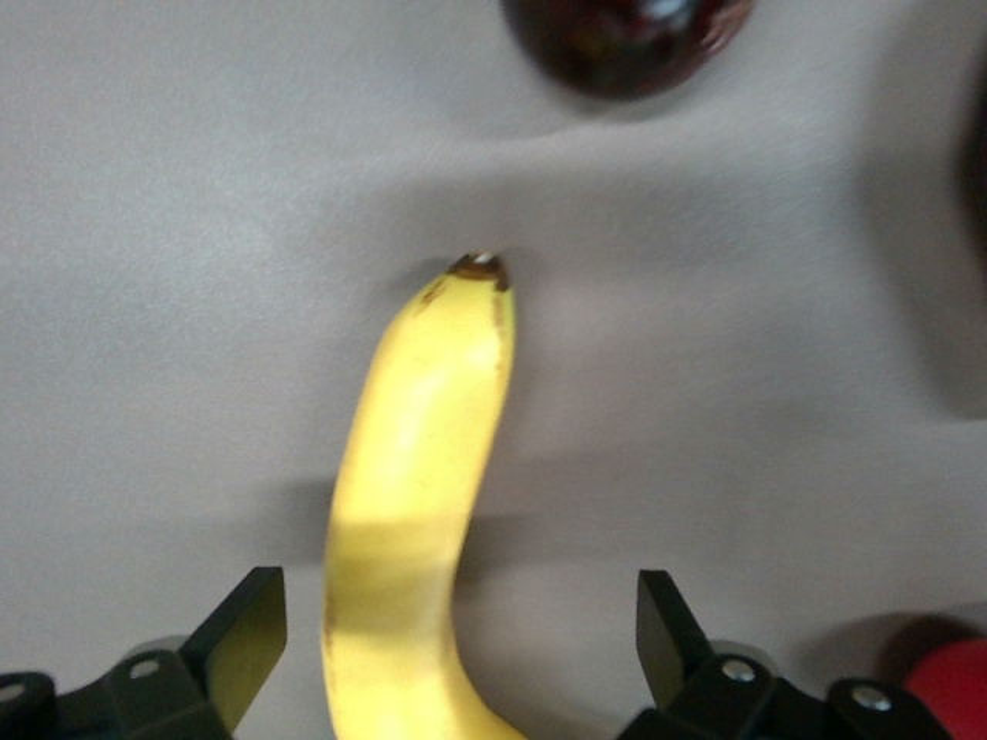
Query: Turn the image a quarter turn counterclockwise. Which of the dark fruit at <625, 39> or the banana at <424, 447> would then be further left?
Result: The dark fruit.
Query: If image x increased to the left instead, would the x of the banana at <424, 447> minus the x of the dark fruit at <625, 39> be positive or negative?
Result: Positive.
Query: If I want to set a napkin beside the dark fruit at <625, 39> on the side away from the banana at <424, 447>, which side of the dark fruit at <625, 39> is that in the image, left or right?
Result: Right.
